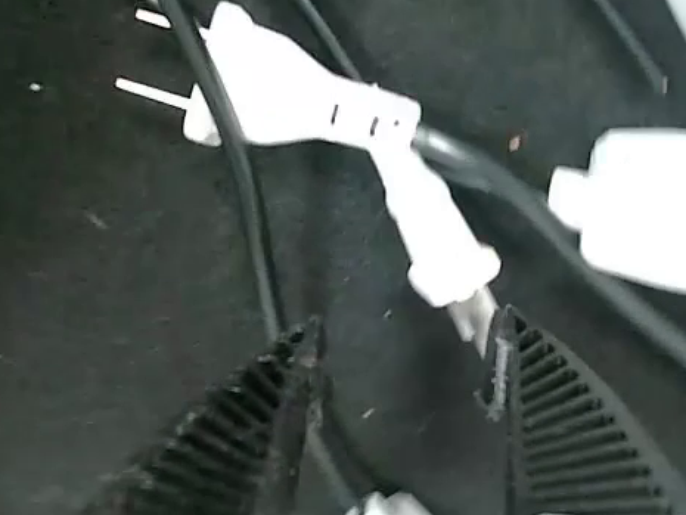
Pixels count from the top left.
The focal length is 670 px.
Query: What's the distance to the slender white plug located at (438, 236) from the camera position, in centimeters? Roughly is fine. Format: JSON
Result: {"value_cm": 13}
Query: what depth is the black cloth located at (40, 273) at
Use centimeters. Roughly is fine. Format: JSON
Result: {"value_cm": 15}
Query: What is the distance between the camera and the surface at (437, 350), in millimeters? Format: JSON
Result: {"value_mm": 157}
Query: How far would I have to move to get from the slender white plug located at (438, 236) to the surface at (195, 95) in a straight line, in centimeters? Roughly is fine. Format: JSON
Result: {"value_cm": 5}
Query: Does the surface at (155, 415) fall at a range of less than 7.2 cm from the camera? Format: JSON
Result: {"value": false}
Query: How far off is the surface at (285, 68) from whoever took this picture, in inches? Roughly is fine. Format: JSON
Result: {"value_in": 5}
